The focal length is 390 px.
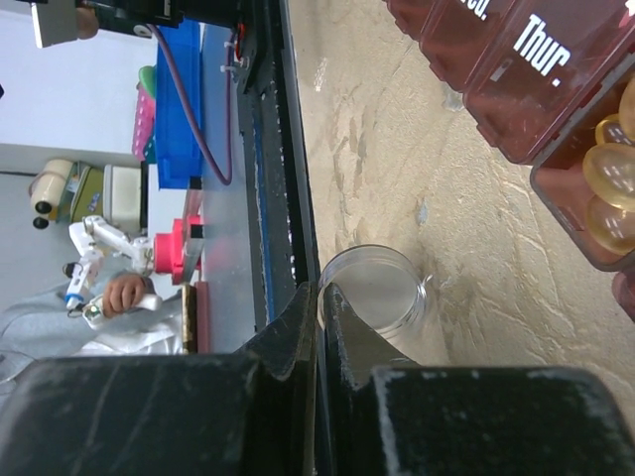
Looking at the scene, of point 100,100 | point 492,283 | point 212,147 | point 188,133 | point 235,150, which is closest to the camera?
point 492,283

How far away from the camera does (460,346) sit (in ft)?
0.43

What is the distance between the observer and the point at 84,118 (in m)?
2.24

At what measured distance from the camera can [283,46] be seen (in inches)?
13.15

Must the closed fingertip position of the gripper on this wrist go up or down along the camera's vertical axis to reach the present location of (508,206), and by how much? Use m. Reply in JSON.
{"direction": "up", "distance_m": 0.029}

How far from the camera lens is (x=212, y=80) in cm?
65.6

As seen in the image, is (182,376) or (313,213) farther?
(313,213)

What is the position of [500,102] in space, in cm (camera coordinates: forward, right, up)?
(8.7, 4.0, 3.2)

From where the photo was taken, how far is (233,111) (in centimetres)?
48.6

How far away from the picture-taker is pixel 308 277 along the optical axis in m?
0.28

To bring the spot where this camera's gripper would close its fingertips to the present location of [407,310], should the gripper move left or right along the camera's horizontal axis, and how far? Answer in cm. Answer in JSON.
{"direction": "right", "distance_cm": 3.3}

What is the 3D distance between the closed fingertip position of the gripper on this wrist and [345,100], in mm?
117

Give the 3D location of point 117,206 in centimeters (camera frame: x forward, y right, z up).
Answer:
(227.8, -122.1, 21.9)

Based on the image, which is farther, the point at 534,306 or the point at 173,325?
the point at 173,325

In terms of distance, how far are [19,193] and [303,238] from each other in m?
2.76

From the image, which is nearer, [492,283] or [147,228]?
[492,283]

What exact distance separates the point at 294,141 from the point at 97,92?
2518mm

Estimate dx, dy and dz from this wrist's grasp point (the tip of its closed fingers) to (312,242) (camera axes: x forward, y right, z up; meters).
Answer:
(0.129, -0.008, 0.019)

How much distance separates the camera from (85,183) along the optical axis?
2344 mm

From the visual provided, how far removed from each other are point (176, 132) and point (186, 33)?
0.25 metres

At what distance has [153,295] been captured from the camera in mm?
1021

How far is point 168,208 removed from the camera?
226.2 centimetres

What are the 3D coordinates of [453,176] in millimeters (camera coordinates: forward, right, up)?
(135, 45, 24)

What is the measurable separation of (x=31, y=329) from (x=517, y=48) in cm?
121.9

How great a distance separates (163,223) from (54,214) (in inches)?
25.31

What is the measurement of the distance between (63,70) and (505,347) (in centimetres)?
285.3

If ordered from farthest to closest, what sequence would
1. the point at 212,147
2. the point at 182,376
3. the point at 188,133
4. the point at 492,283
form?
the point at 188,133 > the point at 212,147 > the point at 492,283 > the point at 182,376
